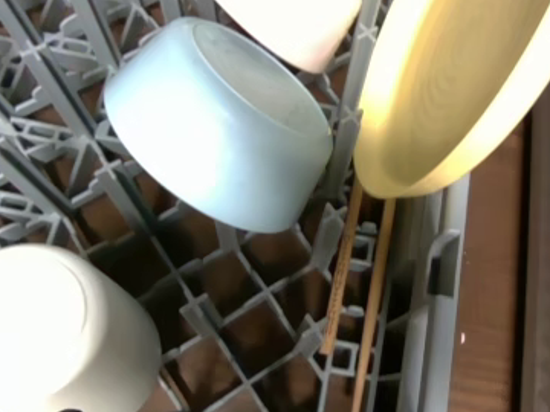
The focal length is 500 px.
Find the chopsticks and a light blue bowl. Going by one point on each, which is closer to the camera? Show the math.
Chopsticks: pixel (370, 321), depth ≈ 29.3 cm
Light blue bowl: pixel (223, 121), depth ≈ 20.9 cm
Comparison: 20.9 < 29.3
Closer: light blue bowl
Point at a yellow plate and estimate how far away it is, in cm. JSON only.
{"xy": [466, 83], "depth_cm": 25.6}
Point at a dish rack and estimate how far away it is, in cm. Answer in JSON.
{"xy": [427, 342], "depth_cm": 22.1}
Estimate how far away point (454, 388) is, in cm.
30.7
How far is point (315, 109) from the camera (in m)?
0.27
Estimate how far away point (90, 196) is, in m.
0.31
